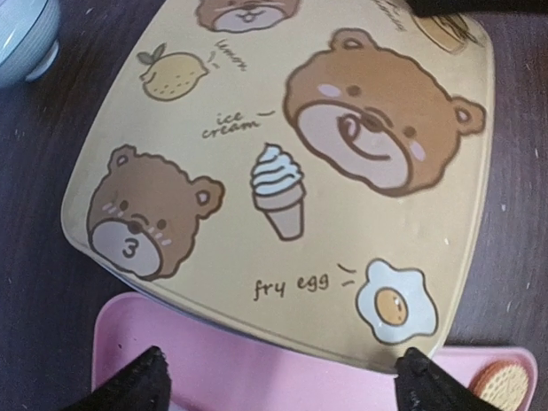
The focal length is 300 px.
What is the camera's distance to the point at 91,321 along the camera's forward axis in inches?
6.64

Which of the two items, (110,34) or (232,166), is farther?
(110,34)

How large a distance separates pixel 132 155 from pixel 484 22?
0.302 metres

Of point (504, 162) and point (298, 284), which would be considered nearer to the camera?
point (298, 284)

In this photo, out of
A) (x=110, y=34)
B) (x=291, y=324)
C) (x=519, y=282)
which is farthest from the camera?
(x=110, y=34)

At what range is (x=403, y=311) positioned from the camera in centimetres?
9.8

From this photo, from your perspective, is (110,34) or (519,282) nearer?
(519,282)

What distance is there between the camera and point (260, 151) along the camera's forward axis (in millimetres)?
117

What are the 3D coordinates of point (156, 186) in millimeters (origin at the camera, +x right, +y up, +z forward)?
(-49, 8, 119)

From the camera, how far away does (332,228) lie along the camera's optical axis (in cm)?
10.7

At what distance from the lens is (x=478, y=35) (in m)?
0.115

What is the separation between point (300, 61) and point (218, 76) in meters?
0.038

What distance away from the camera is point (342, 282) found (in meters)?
0.102

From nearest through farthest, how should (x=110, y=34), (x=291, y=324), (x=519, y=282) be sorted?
(x=291, y=324)
(x=519, y=282)
(x=110, y=34)

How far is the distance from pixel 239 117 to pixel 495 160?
0.586 feet

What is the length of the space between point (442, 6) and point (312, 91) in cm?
8.3

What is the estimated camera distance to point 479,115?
10.8 centimetres

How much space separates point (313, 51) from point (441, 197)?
85 mm

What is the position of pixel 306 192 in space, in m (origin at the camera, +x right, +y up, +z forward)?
(0.012, 0.005, 0.111)

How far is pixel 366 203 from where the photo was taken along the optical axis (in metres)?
0.107

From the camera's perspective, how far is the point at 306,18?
0.129 metres

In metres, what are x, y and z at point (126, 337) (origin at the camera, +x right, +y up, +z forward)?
(-0.095, -0.083, 0.163)

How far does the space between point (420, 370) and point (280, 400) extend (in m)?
0.111
